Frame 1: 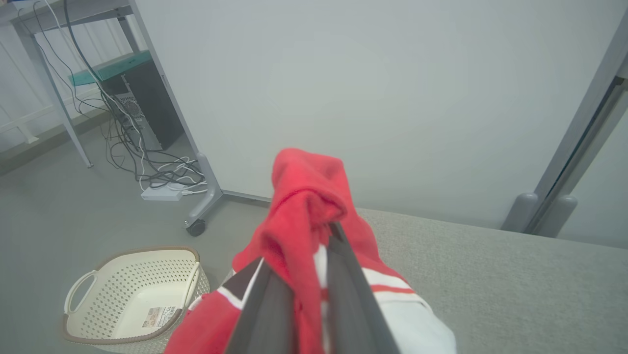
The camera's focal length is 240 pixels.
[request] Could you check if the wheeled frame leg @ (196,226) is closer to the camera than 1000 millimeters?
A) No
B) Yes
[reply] B) Yes
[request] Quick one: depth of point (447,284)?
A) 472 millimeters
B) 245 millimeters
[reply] B) 245 millimeters
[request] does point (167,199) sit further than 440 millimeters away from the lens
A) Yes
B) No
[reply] A) Yes
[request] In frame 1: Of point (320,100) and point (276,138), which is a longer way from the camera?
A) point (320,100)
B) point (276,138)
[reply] B) point (276,138)
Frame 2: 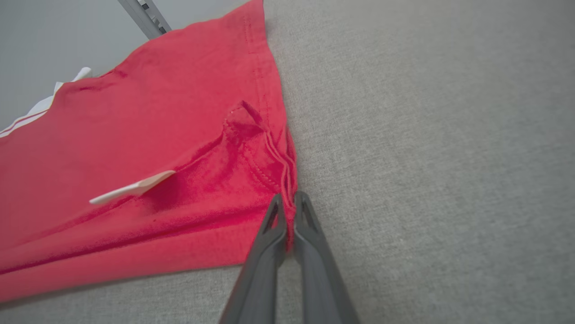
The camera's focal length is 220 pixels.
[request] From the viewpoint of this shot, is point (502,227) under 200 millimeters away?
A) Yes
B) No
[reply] A) Yes
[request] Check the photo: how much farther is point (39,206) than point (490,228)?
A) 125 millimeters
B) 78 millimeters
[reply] B) 78 millimeters
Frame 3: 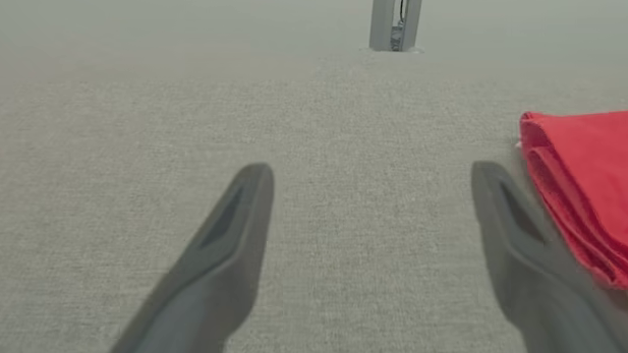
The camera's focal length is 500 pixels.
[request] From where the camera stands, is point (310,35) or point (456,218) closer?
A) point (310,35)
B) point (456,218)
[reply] B) point (456,218)
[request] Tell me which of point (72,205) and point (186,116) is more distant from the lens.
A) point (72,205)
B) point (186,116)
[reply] B) point (186,116)
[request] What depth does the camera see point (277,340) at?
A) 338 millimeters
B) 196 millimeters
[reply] B) 196 millimeters
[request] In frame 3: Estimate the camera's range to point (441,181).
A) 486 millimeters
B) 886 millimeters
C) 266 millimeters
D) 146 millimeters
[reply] C) 266 millimeters
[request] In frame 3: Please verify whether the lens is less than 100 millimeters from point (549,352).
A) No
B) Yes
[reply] B) Yes
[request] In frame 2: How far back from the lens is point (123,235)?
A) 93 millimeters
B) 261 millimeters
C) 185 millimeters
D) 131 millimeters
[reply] D) 131 millimeters
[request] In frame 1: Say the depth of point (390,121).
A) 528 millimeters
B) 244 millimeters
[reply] A) 528 millimeters
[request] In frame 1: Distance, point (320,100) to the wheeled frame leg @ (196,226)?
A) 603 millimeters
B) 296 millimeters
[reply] A) 603 millimeters
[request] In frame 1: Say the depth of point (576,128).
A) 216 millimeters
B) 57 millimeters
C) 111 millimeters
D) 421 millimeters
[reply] D) 421 millimeters
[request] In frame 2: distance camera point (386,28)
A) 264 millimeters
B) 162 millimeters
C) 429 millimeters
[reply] B) 162 millimeters
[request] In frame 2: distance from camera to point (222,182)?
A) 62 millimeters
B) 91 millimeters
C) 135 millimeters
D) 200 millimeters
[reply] C) 135 millimeters
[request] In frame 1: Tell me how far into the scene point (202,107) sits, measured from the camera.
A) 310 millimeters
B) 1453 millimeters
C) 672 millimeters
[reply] C) 672 millimeters
